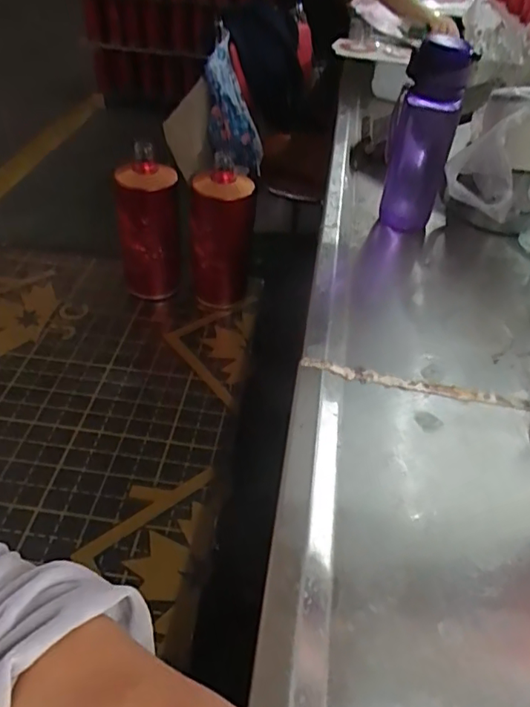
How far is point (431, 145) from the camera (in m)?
0.681
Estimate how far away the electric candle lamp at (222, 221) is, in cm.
75.3
